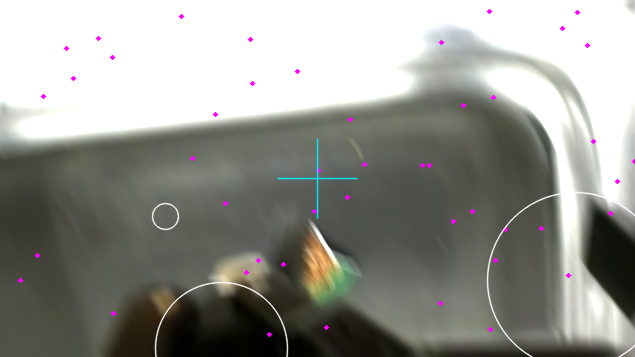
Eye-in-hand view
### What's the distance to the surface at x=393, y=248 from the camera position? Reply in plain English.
Around 43cm.

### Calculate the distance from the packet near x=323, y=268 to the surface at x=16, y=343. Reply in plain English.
Roughly 22cm in a straight line.

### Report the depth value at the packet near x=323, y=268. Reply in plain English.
Looks like 43cm.

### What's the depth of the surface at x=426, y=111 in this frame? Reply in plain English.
About 39cm from the camera.

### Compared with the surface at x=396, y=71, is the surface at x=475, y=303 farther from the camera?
Yes

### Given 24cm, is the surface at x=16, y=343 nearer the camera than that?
No

